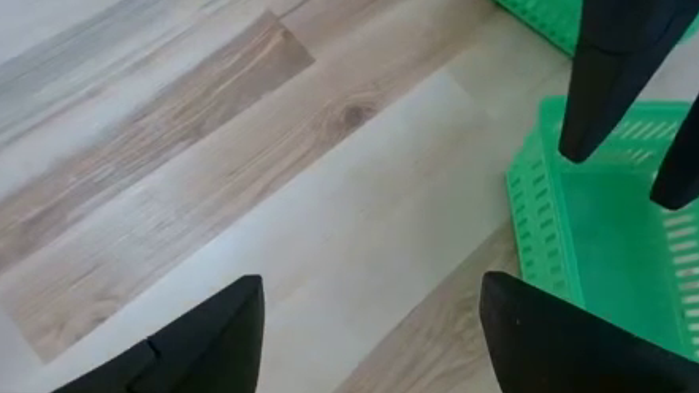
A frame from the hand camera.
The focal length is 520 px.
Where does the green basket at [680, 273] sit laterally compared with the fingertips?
Right 0.185m.
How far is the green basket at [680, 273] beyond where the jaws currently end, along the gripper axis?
0.155m.
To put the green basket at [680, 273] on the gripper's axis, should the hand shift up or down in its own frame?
Down.
